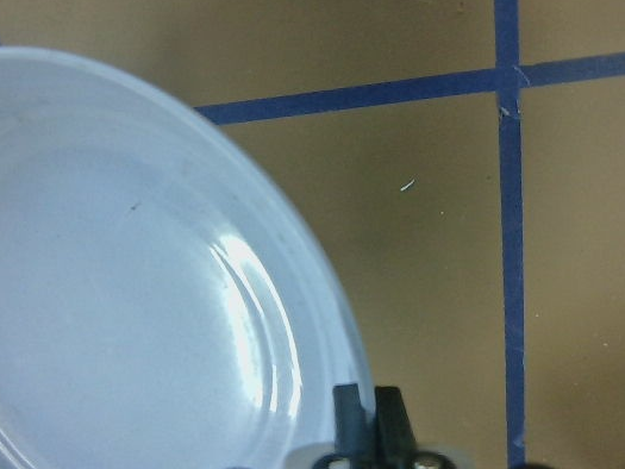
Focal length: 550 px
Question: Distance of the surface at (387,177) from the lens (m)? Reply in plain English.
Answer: It's about 0.264 m away.

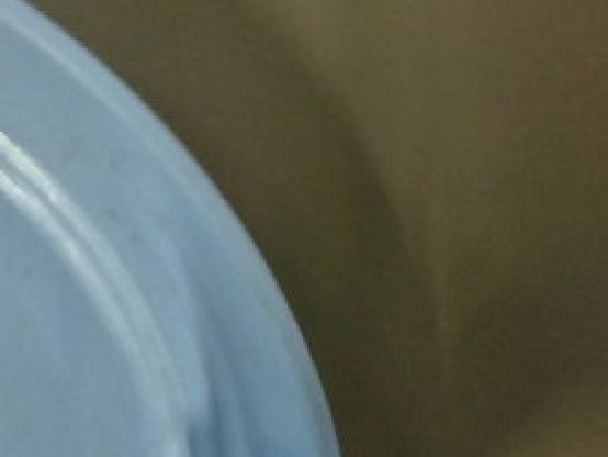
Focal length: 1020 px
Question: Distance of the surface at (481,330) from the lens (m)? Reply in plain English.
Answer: It's about 0.158 m away.

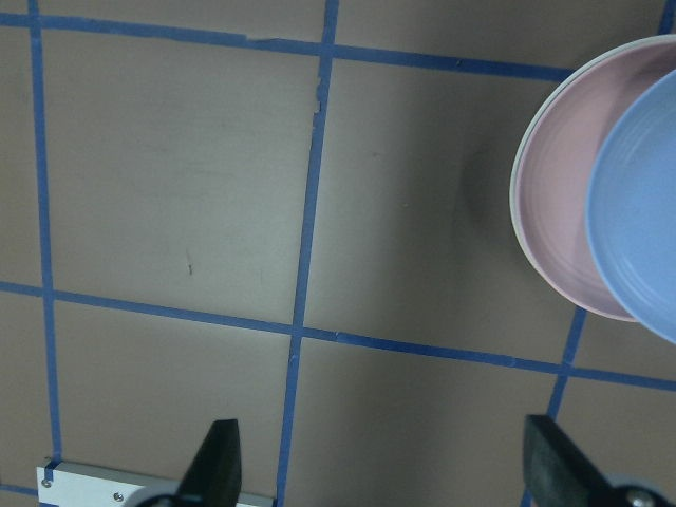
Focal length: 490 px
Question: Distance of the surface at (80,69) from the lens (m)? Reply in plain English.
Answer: It's about 0.402 m away.

